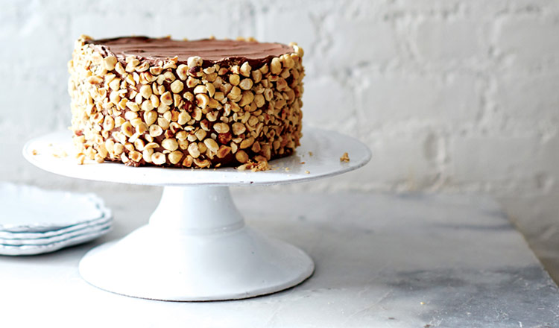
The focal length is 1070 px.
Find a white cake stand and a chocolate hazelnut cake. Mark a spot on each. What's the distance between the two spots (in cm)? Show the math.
White cake stand: at (199, 223), depth: about 99.6 cm
Chocolate hazelnut cake: at (185, 101), depth: about 90.9 cm
Offset across the image: about 10.9 cm
Depth offset = 99.6 - 90.9 = 8.7 cm
Straight-line distance = sqrt(offset across the image^2 + depth offset^2) = sqrt(10.9^2 + 8.7^2) = 13.9 cm
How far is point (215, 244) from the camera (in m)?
0.990
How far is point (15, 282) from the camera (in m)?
0.992
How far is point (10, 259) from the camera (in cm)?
105.1
